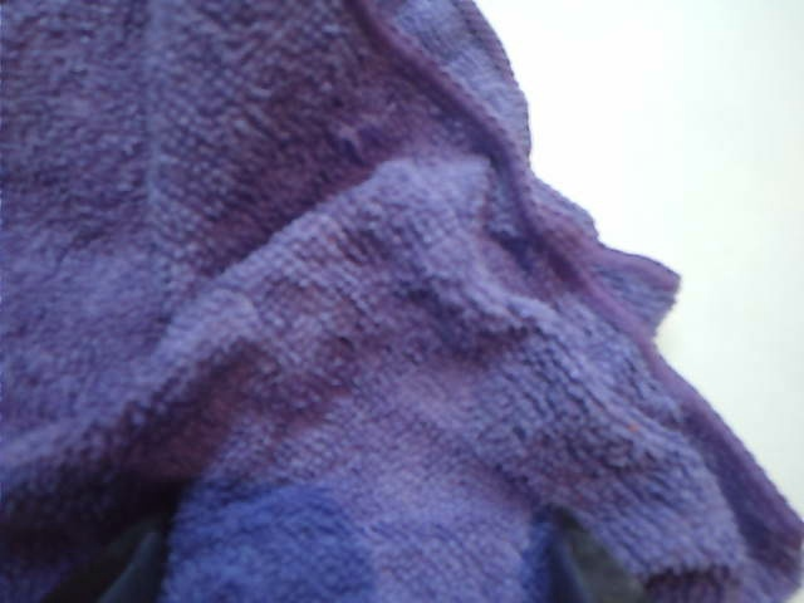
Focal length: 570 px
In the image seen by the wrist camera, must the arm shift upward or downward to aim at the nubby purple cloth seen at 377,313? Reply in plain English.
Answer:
Needs to go up.
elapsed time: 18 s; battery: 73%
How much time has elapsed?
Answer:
18 seconds
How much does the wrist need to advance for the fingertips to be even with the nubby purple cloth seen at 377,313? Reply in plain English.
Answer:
About 26 millimeters, forward only.
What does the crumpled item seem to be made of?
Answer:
Terry-like fabric, perhaps microfiber
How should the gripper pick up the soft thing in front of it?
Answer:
Pinch a raised fold gently between the fingers and lift slowly.
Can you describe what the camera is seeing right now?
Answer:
A rumpled purple cloth with a nubby texture and a stitched edge fills most of the view, lying on a pale, bright surface. Two dark gripper fingertips show at the bottom edge, and the image is a little blurry.
